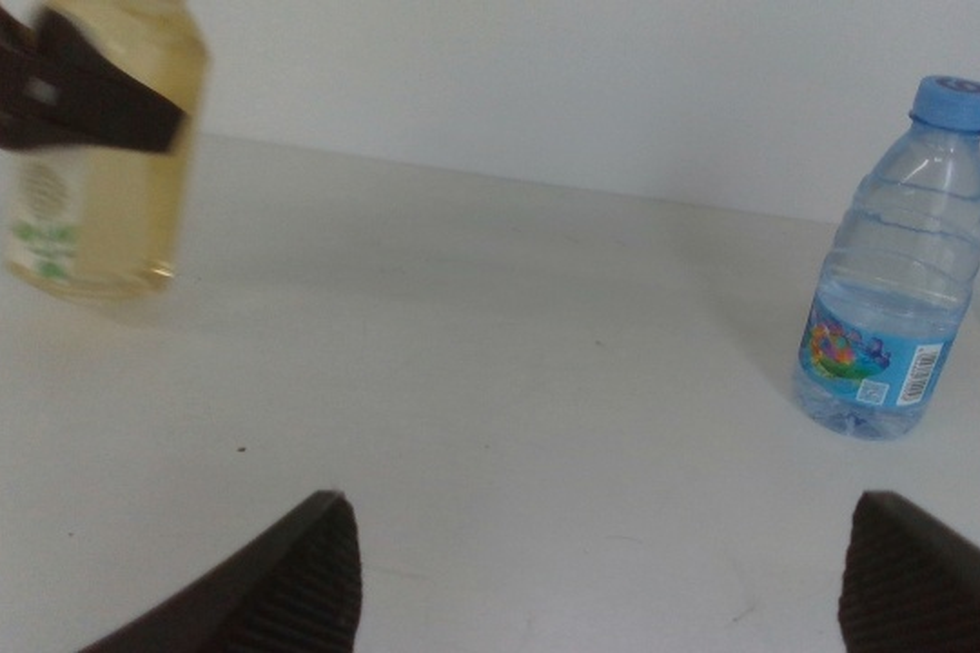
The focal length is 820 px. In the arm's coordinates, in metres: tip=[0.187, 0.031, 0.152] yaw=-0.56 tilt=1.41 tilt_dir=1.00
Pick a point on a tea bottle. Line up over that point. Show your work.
Tea bottle: pixel (95, 173)
Going straight down, the gripper lands: below the picture
Error right in the picture ≈ -0.197 m
Error up in the picture ≈ 0.240 m
Picture right, in the arm's axes = (cos(yaw), sin(yaw)) = (cos(-0.56), sin(-0.56)) = (0.847, -0.531)
Picture up, in the arm's axes = (-sin(yaw), cos(yaw)) = (0.531, 0.847)
Move = error right * picture right + error up * picture up = -0.197 * (0.847, -0.531) + 0.240 * (0.531, 0.847) = (-0.039, 0.308) m
Target = tip + move = (0.187, 0.031) + (-0.039, 0.308) = (0.148, 0.339) m
Distance to move = sqrt((-0.039)^2 + 0.308^2) = 0.310 m
Lined up to begin with (within 0.02 m)? 0.310 >= 0.02, so no
